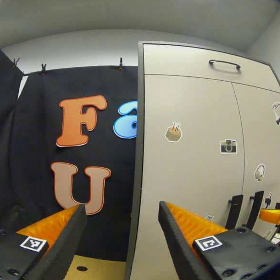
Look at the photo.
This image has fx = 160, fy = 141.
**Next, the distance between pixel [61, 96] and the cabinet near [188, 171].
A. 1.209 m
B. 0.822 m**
B.

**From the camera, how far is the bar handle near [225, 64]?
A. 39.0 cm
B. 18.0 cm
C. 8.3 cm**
A.

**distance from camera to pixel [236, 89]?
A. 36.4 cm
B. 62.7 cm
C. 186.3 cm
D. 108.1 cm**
A.

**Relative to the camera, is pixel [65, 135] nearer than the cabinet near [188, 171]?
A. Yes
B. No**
B.

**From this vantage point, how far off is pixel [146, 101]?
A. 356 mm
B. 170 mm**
A.

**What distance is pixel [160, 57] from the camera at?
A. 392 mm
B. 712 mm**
A.

